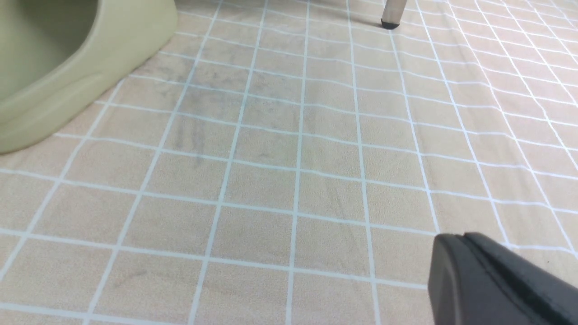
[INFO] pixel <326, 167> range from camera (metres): 0.303
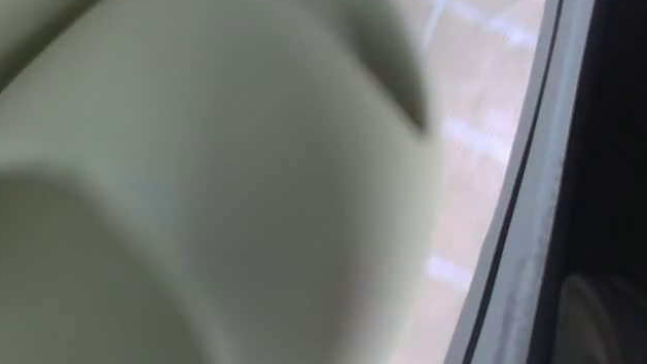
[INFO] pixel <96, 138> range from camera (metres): 0.174
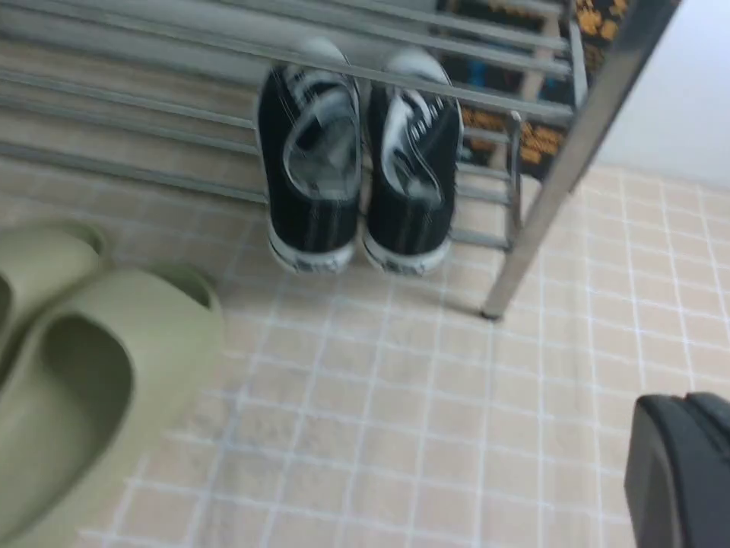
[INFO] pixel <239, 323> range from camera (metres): 0.583
